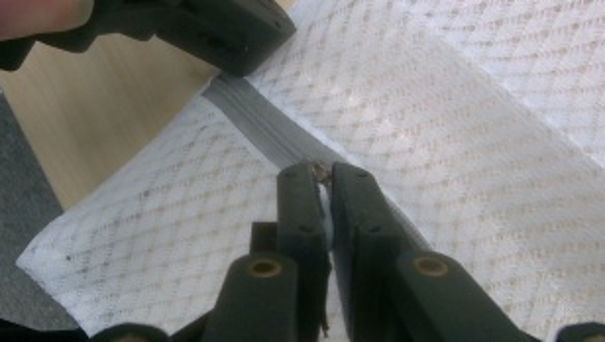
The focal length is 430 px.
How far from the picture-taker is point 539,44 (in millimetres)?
132

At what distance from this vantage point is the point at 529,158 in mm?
128

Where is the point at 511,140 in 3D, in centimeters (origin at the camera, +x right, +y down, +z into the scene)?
(6.2, -0.9, 12.9)

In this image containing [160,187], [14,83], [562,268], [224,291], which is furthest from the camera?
[14,83]

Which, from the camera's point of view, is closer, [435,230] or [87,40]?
[87,40]

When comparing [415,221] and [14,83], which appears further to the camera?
[14,83]

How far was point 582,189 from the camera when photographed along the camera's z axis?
0.12m

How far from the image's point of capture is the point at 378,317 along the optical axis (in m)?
0.08

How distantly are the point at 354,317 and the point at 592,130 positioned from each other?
0.10 metres

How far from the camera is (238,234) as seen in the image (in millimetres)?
144

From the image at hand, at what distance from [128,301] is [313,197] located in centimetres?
9.7

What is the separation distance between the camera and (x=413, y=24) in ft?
0.46

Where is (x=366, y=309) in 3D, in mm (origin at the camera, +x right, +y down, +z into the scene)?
(11, 24, 76)

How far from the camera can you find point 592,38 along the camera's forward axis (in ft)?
0.42

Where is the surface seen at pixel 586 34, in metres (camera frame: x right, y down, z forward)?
(0.084, -0.040, 0.129)

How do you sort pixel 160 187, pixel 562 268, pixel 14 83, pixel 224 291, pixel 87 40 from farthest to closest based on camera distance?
1. pixel 14 83
2. pixel 160 187
3. pixel 562 268
4. pixel 87 40
5. pixel 224 291

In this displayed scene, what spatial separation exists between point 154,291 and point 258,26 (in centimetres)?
9.6

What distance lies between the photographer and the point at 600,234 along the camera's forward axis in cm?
12.0

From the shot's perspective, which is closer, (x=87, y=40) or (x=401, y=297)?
(x=401, y=297)

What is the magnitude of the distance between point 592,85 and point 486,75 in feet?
0.09

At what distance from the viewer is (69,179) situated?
16.8 centimetres

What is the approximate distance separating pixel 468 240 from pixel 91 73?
0.516 ft
